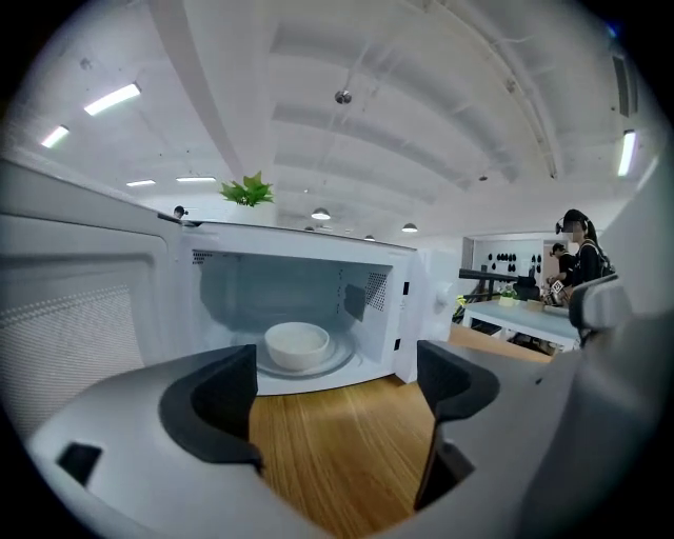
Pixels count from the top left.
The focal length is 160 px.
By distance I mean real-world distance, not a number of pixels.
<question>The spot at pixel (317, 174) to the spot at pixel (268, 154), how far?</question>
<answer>~1615 mm.</answer>
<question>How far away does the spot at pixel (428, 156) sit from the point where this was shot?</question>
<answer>~2972 mm.</answer>
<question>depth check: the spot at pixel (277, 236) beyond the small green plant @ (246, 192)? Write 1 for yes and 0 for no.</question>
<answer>0</answer>
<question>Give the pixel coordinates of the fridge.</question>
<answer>Not in view.</answer>
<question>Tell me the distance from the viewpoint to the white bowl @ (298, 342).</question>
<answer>~239 mm.</answer>
